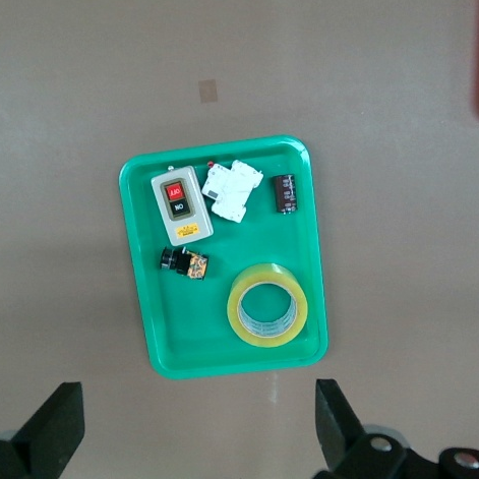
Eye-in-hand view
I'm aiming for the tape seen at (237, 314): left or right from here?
Right

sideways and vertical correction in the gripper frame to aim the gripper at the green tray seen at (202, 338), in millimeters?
Left 26 mm / down 126 mm

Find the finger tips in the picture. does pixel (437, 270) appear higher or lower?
Higher

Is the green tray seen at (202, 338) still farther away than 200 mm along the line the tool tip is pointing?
Yep

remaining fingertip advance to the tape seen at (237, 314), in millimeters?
About 371 mm

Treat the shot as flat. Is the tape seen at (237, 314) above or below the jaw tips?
Above

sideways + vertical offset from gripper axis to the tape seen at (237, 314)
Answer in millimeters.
Right 25 mm / down 74 mm

